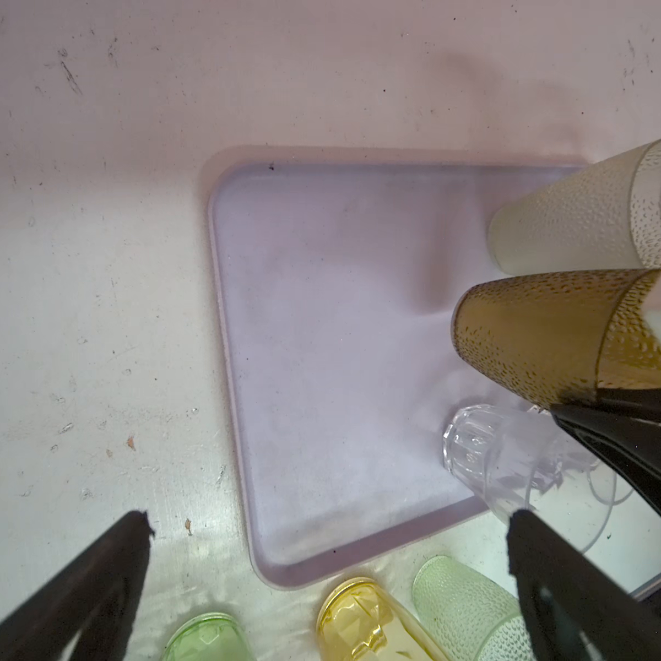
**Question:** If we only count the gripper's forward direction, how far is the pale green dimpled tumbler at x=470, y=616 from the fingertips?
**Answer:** 8.4 cm

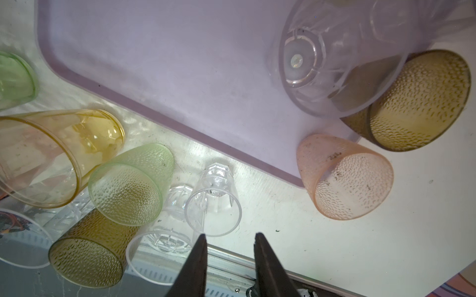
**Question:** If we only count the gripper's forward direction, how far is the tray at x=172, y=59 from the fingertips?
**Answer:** 15.0 cm

